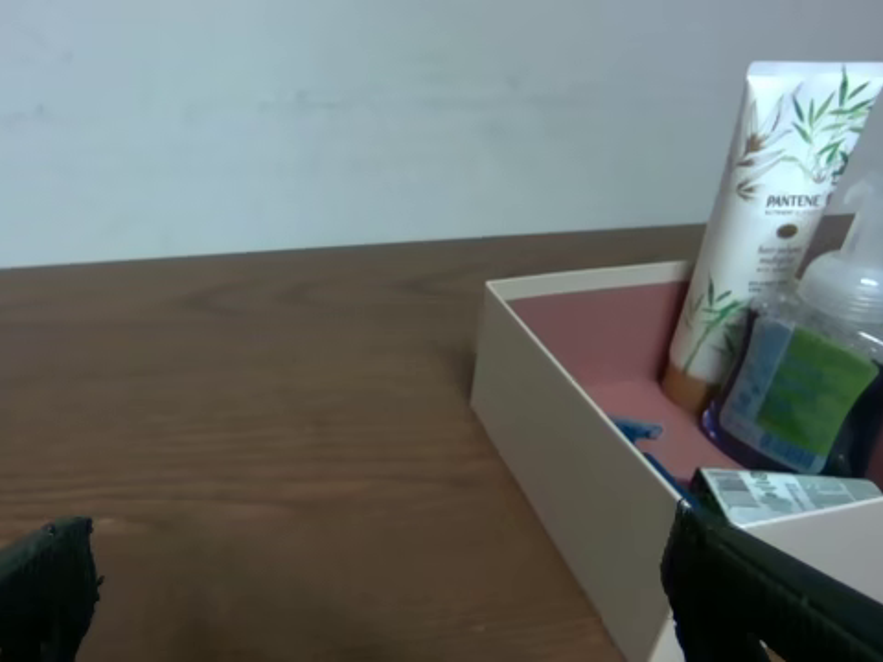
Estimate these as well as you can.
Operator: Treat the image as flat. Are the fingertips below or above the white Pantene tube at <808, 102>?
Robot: below
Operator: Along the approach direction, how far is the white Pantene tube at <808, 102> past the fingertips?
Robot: 24.9 centimetres
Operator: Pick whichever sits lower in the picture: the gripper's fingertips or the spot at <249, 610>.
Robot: the spot at <249, 610>
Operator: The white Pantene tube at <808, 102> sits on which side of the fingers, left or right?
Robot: right
